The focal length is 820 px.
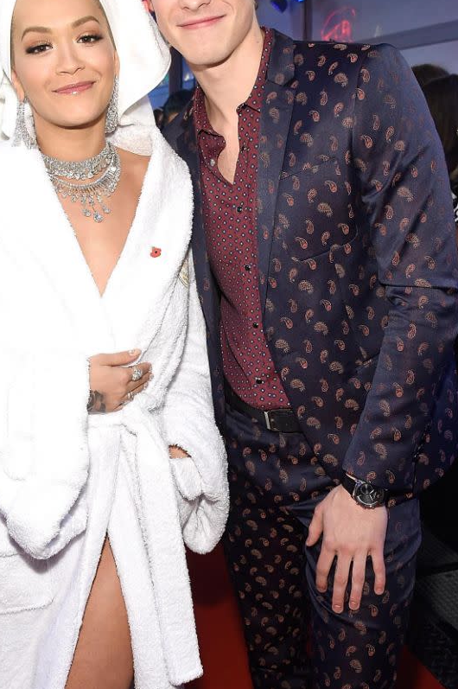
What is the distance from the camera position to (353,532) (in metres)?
1.53

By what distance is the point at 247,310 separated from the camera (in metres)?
1.66

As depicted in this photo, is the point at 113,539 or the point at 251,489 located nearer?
the point at 113,539

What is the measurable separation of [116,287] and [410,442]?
60 centimetres

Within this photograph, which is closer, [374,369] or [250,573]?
[374,369]

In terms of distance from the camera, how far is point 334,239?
154 centimetres

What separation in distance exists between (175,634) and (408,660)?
1.57 m

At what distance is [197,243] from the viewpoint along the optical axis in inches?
65.9

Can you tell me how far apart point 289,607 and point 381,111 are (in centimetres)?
110

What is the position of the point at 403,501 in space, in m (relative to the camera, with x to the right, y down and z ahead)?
(0.34, 0.31, 1.61)

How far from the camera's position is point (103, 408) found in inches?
57.9

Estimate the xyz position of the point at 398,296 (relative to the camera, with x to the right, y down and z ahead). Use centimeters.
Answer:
(30, -8, 149)

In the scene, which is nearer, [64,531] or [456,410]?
[64,531]

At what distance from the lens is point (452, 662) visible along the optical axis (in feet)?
9.18

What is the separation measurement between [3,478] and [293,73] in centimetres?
92

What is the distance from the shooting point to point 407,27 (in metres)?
8.60

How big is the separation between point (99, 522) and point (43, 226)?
544 mm

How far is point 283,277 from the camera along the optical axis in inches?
60.8

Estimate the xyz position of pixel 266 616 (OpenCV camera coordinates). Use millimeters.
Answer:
(88, 638, 1898)

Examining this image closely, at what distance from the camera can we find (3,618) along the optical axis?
1519 mm

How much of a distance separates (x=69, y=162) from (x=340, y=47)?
545mm
